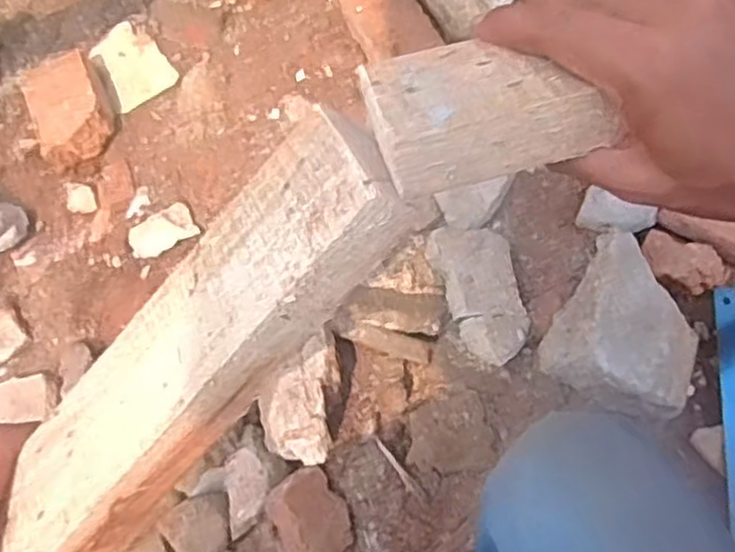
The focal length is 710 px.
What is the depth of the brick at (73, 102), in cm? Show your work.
Endpoints: (53, 57), (86, 162)
Actual size: about 13.5 cm
Size in pixels = sqrt((86 - 53)^2 + (162 - 57)^2) = 110 px
Distance = focal length * actual size / size in pixels = 710 * 13.5 / 110 = 87.1 cm
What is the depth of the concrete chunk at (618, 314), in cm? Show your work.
Endpoints: (634, 235), (555, 380)
Actual size: about 15.8 cm
Size in pixels = sqrt((634 - 555)^2 + (380 - 235)^2) = 165 px
Distance = focal length * actual size / size in pixels = 710 * 15.8 / 165 = 68.0 cm
